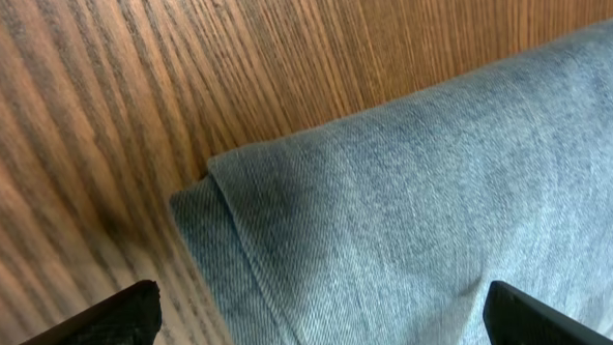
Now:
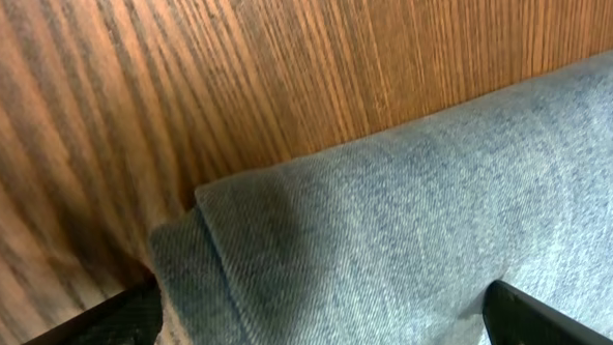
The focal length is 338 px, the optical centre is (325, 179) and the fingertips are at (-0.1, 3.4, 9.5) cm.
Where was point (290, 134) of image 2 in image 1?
[290, 111]
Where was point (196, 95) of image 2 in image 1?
[204, 77]
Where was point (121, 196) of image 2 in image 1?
[141, 170]
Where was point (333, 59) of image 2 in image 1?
[328, 41]
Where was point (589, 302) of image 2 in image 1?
[581, 264]
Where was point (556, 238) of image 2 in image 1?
[545, 200]
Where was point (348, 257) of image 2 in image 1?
[345, 213]
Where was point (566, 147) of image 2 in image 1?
[545, 113]
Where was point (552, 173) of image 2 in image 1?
[533, 137]
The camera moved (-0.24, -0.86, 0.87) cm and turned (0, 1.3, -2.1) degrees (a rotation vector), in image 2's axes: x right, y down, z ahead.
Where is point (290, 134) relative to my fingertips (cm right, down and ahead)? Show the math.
Match in image 1: (290, 111)
Lens distortion: small
Corrected for the turn = (290, 111) rotated by (0, -1.3, 2.1) degrees = (285, 109)
Shift in y = 109 - 134 = -25 px
Pixels from centre = 109 - 179 = -70 px
Depth = (focal length · move down - pixels from centre · move ahead) / shift = (338 · (-0.86) - (-70) · 0.87) / (-25) = (-290.68 - (-60.9)) / (-25) = -229.78 / (-25) = 9.2 cm
Right of the camera = (x - centre x) · depth / focal length = (290 - 325) · 9.2 / 338 = -1.0 cm
Down from the camera = (y - centre y) · depth / focal length = (134 - 179) · 9.2 / 338 = -1.2 cm
From the fingertips = (right, down, depth) - fingertips = (-1.0, -1.2, 9.2) - (-0.1, 3.4, 9.5) = (-0.9, -4.6, -0.3) cm
Is that point where the fingertips would close? no
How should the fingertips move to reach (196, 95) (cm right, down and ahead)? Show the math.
Match in image 1: (204, 77)
Lens distortion: small
Corrected for the turn = (204, 77) rotated by (0, -1.3, 2.1) degrees = (199, 72)
Shift in y = 72 - 95 = -23 px
Pixels from centre = 72 - 179 = -107 px
Depth = (focal length · move down - pixels from centre · move ahead) / shift = (338 · (-0.86) - (-107) · 0.87) / (-23) = (-290.68 - (-93.09)) / (-23) = -197.59 / (-23) = 8.6 cm
Right of the camera = (x - centre x) · depth / focal length = (196 - 325) · 8.6 / 338 = -3.3 cm
Down from the camera = (y - centre y) · depth / focal length = (95 - 179) · 8.6 / 338 = -2.1 cm
From the fingertips = (right, down, depth) - fingertips = (-3.3, -2.1, 8.6) - (-0.1, 3.4, 9.5) = (-3.2, -5.5, -0.9) cm
Is that point where the fingertips would close? no
